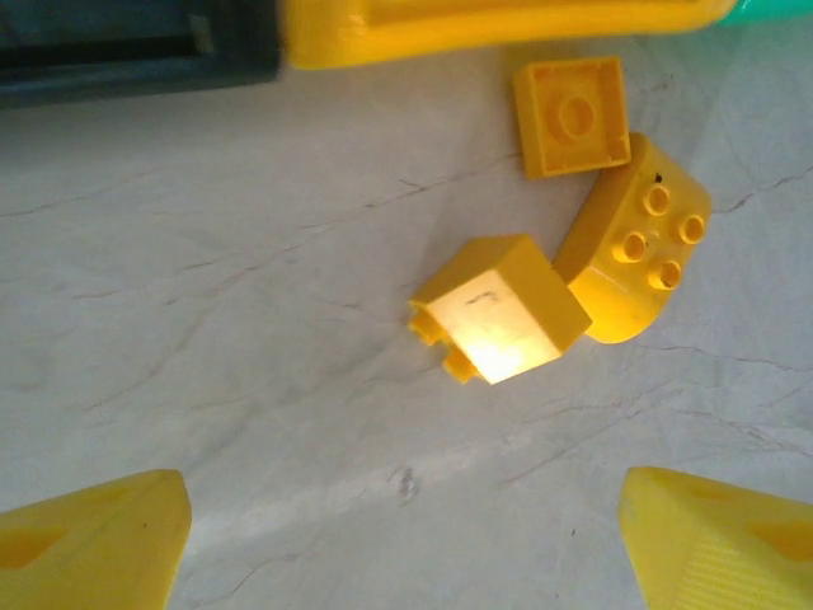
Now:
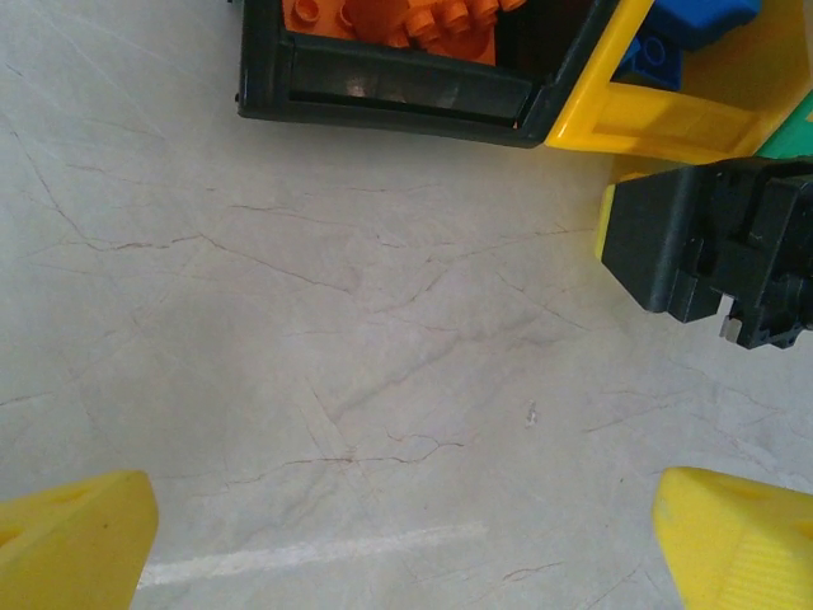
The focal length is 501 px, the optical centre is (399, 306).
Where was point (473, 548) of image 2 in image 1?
out of view
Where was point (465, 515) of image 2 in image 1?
out of view
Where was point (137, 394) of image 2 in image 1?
out of view
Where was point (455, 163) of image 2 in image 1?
[183, 124]
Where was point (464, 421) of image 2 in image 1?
[293, 523]
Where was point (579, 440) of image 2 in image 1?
[496, 497]
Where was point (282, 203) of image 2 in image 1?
out of view
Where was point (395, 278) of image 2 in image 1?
[116, 347]
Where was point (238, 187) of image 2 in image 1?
out of view
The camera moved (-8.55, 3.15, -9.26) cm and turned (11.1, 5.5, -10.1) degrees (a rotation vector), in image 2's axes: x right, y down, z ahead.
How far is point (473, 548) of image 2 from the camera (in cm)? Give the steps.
In image 1: out of view, so can't triangulate
Depth ≈ 21.9 cm
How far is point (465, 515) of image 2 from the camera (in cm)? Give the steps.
In image 1: out of view, so can't triangulate
Depth ≈ 21.8 cm
